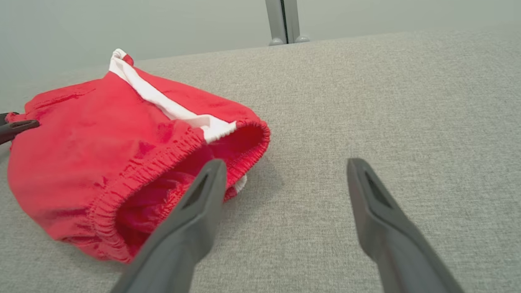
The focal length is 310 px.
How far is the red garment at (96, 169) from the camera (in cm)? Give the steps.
Real size ≈ 14.8 cm
Edge pixels: (27, 213), (214, 95)
Size in the image = √((214 - 27)² + (213 - 95)²) = 221 px
Distance from the camera = focal length · real size / size in the image = 310 · 14.8 / 221 = 20.8 cm
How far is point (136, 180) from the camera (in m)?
0.171
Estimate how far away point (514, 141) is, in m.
0.227
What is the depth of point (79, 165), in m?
0.204
